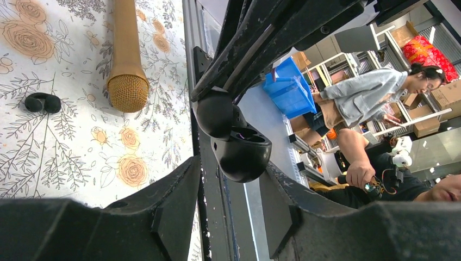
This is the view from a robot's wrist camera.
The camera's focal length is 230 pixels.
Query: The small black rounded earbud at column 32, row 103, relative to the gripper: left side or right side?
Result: left
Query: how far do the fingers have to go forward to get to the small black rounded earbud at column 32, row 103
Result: It's 0.074 m.
